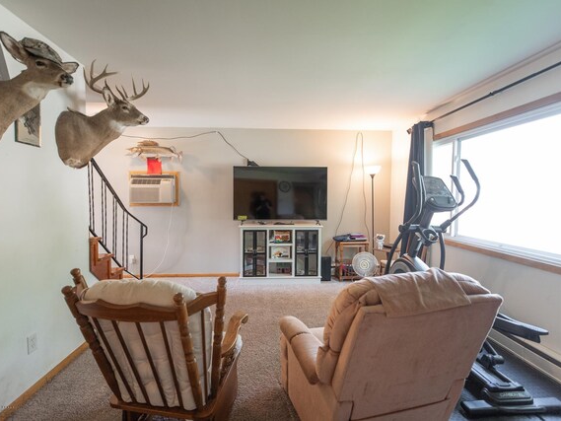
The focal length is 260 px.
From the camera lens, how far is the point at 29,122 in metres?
1.67

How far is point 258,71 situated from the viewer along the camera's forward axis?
238 centimetres

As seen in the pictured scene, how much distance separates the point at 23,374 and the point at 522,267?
3852mm

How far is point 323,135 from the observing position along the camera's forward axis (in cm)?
445

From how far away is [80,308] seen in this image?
102 centimetres

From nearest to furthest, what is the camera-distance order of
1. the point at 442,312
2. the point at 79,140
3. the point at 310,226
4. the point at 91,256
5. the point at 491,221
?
the point at 442,312, the point at 79,140, the point at 91,256, the point at 491,221, the point at 310,226

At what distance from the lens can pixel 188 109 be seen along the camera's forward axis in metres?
3.38

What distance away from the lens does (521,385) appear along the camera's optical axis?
188 centimetres

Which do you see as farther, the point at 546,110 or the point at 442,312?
the point at 546,110

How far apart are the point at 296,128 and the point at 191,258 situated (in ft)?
9.07

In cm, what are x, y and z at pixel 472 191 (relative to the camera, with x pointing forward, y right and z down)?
(304, 217, -21)

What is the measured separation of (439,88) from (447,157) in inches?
38.8

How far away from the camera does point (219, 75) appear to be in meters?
2.44

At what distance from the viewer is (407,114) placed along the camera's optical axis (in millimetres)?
3647

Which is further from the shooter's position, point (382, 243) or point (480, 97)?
point (382, 243)

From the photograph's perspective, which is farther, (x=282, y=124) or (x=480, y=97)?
(x=282, y=124)

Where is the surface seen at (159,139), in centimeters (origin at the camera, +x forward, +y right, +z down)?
(417, -197, -115)

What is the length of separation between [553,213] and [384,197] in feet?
7.91

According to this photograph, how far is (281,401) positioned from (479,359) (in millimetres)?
1465

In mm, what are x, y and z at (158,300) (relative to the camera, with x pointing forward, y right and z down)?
(1009, -481, 351)

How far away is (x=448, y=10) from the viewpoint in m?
1.63

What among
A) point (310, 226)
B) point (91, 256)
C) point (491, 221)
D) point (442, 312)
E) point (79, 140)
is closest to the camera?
point (442, 312)

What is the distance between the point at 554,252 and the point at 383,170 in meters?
2.62
